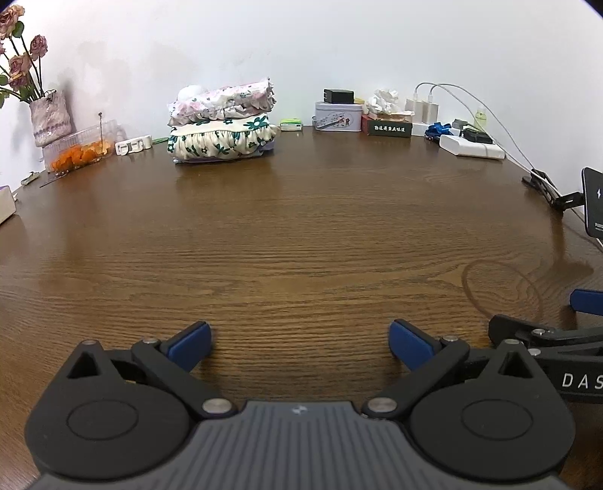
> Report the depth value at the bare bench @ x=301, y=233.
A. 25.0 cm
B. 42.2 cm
A
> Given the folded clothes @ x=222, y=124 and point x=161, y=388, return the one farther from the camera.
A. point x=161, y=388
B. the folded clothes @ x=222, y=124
B
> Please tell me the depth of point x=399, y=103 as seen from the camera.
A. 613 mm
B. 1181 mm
A
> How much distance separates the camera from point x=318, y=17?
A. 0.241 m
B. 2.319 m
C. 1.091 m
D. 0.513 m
D
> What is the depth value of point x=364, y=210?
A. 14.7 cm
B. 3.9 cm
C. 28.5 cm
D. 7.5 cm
C
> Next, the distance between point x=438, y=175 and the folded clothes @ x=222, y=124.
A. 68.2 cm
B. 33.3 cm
B
